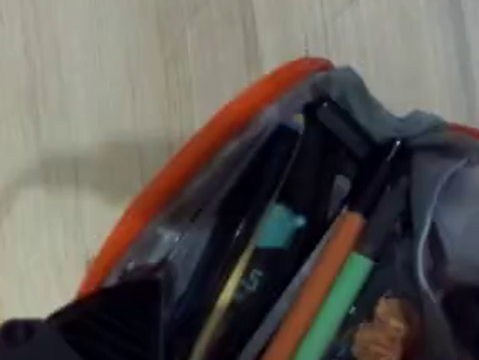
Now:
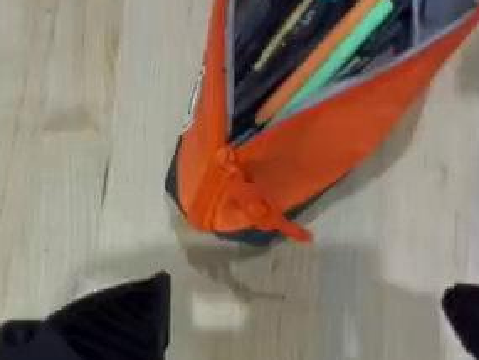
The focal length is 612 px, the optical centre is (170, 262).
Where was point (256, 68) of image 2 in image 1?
out of view
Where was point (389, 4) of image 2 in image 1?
[366, 262]
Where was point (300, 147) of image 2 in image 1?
out of view
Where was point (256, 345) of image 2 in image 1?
out of view
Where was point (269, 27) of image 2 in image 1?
[200, 310]
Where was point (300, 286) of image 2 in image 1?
out of view
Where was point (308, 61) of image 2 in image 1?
out of view
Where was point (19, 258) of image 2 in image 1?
out of view
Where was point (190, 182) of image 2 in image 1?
out of view
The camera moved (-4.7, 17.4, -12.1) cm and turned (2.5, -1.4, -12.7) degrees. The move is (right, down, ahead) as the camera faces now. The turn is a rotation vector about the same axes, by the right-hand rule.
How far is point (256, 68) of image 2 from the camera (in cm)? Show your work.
In image 1: out of view, so can't triangulate
Depth ≈ 36.9 cm
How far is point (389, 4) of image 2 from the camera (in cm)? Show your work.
In image 1: (366, 262)
Lens distortion: small
With the camera's turn undone = (366, 262) rotated by (-2.5, 1.4, 12.7) degrees = (375, 334)
Disparity in y = 334 − 4 = 330 px
Pixels from centre = 334 − 262 = 72 px
Depth = (focal length × move down − pixels from centre × move ahead) ÷ disparity = (612 × 17.4 − 72 × (-12.1)) ÷ 330 = (10648.8 − (-871.2)) ÷ 330 = 11520 ÷ 330 = 34.9 cm
